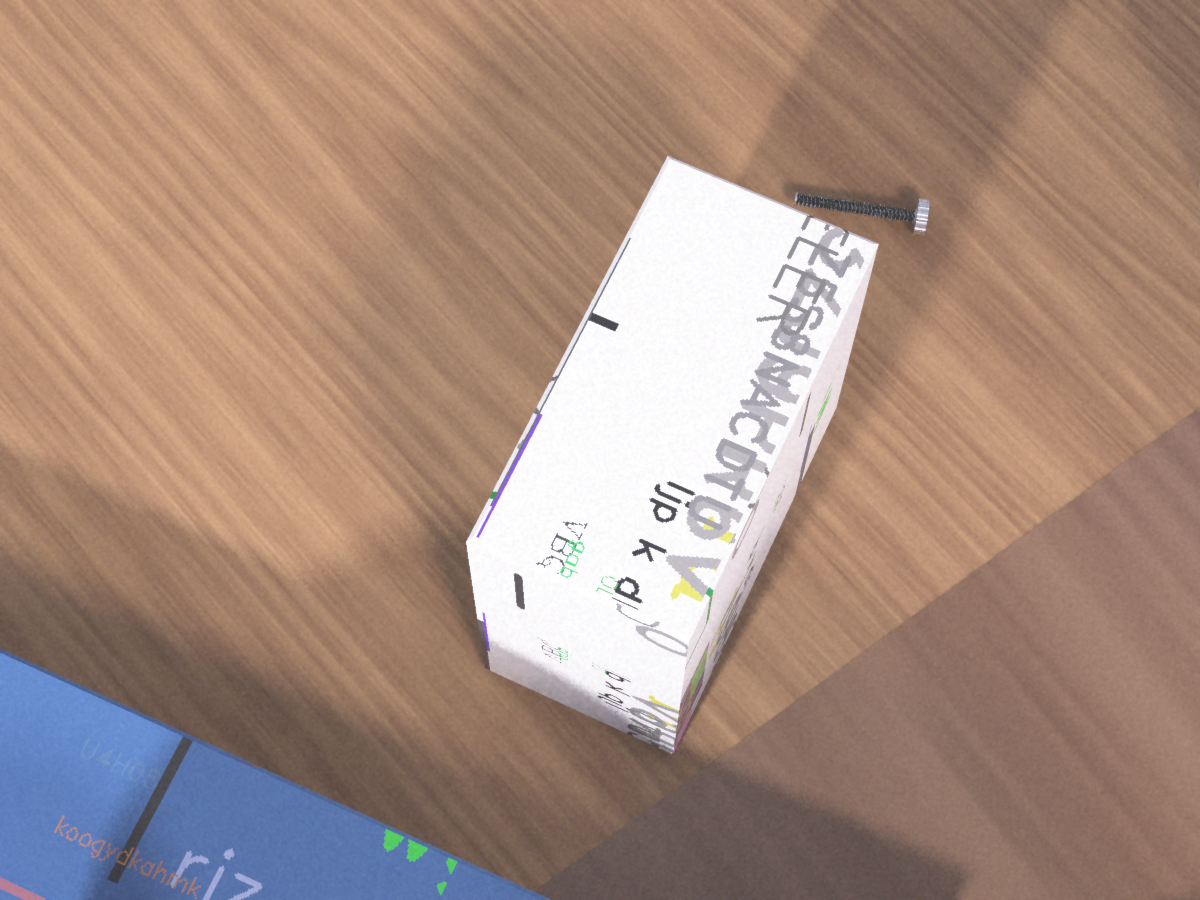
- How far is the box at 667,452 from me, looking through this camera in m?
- 0.362 meters
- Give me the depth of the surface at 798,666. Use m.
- 0.423 meters
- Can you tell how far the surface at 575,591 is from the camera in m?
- 0.355 meters
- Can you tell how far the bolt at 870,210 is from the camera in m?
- 0.452 meters
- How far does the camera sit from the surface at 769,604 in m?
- 0.428 meters
